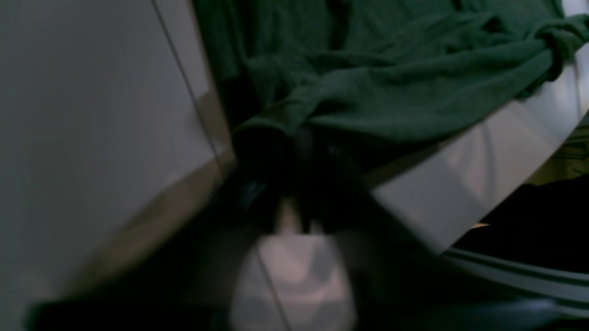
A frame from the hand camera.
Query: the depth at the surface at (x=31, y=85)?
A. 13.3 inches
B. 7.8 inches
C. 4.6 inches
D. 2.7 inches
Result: C.
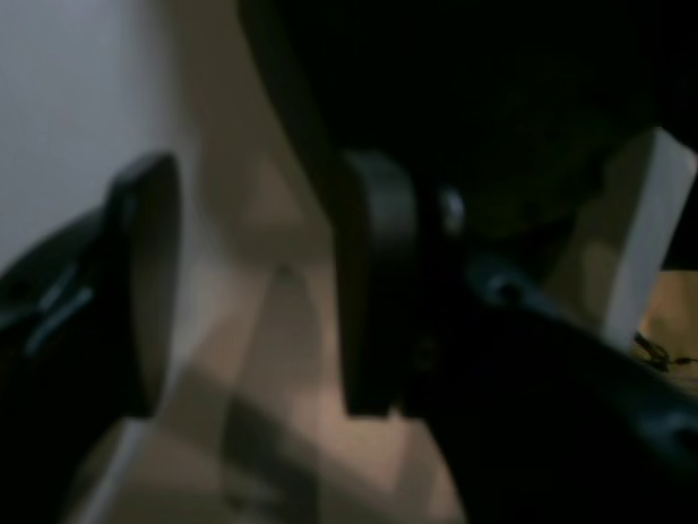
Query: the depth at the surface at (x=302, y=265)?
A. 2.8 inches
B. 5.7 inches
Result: B.
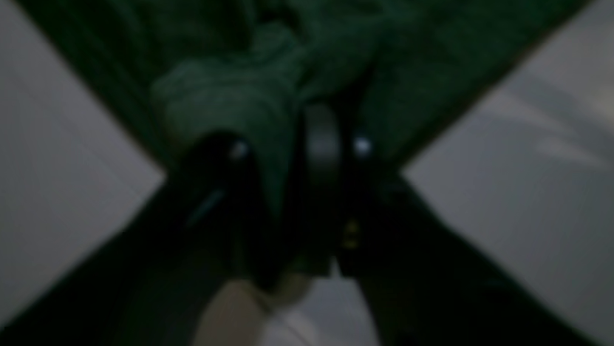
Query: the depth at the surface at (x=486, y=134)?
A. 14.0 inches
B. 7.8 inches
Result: B.
